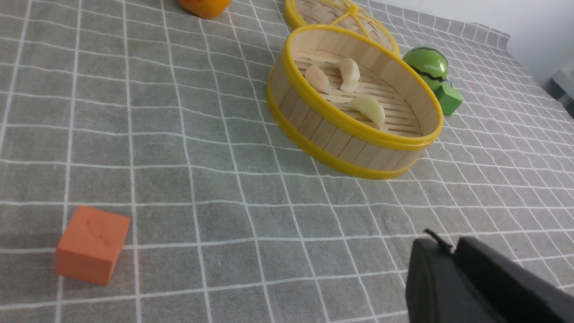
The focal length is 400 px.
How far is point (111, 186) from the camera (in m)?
0.330
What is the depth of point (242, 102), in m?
0.479
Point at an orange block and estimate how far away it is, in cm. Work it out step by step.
Position in the image: (90, 245)
Edges: (81, 279), (100, 210)
Size in pixels = √((100 − 81)² + (279 − 210)²) = 72 px
Real size ≈ 4.7 cm
Depth = focal length × real size / size in pixels = 400 × 4.7 / 72 = 26.1 cm
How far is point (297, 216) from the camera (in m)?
0.397
